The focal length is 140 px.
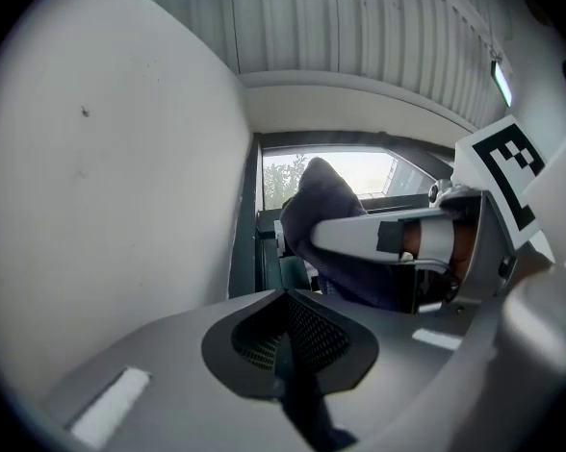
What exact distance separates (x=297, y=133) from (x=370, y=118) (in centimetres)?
54.2

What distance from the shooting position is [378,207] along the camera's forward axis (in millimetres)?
234

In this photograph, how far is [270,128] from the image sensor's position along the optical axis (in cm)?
80.1

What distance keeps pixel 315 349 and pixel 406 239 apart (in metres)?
0.088

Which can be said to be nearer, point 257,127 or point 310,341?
point 310,341

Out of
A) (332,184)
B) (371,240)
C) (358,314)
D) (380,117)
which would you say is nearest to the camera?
(358,314)

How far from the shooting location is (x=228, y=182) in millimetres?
241

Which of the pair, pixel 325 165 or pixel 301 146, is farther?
pixel 301 146

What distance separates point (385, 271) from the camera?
0.104m

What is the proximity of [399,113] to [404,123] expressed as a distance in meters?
0.103

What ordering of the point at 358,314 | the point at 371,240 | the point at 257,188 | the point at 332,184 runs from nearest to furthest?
the point at 358,314 → the point at 371,240 → the point at 332,184 → the point at 257,188

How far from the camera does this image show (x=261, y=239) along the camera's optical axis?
0.237 m

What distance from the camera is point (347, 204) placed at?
0.414 ft

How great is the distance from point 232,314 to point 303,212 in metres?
0.099

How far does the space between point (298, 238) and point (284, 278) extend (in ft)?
0.223

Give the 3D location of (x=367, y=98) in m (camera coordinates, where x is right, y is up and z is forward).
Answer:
(0.560, 0.845, 0.688)

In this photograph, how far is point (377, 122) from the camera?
2.644 feet

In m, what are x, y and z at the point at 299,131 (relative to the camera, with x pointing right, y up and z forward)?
(0.109, 0.614, 0.834)

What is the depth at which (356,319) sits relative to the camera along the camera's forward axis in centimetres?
6.3

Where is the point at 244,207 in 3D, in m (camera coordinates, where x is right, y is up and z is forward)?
(-0.075, 0.036, 0.272)

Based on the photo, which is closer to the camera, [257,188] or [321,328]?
[321,328]

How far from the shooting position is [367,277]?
109 mm

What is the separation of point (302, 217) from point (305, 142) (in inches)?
36.31
